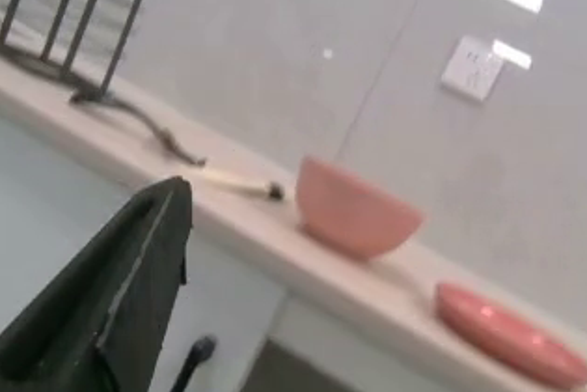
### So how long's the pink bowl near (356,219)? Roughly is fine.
123 millimetres.

